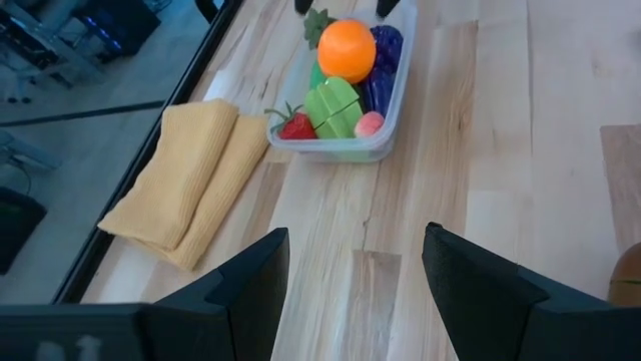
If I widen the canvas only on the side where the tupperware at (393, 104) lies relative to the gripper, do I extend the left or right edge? right
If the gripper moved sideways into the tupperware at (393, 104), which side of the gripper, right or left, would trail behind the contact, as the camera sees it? left
